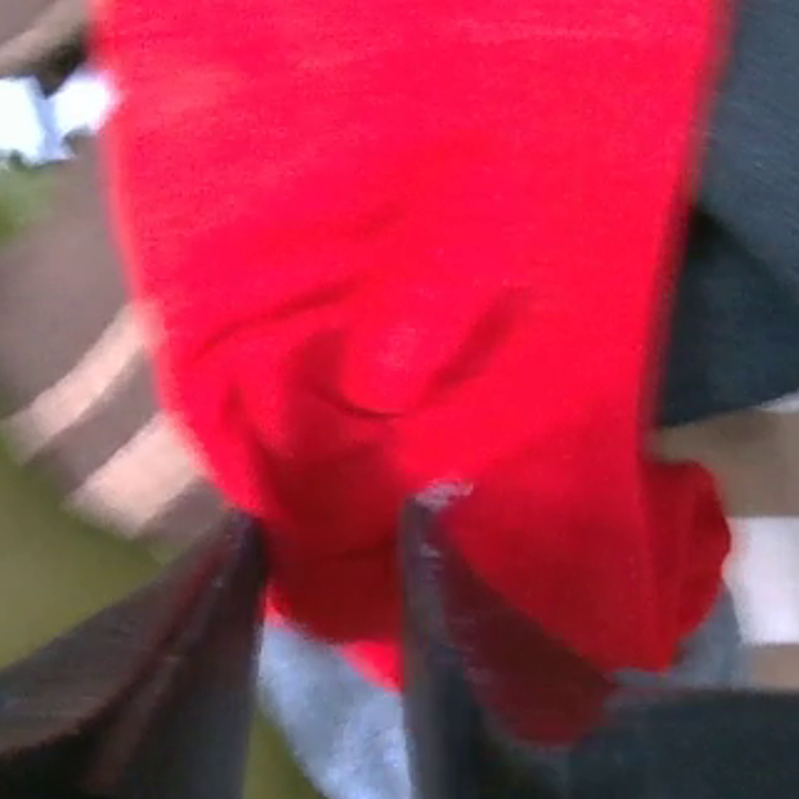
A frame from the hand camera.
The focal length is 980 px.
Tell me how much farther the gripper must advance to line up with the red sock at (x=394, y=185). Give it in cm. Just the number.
1.6
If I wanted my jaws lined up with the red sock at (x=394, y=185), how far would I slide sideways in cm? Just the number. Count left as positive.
-0.9
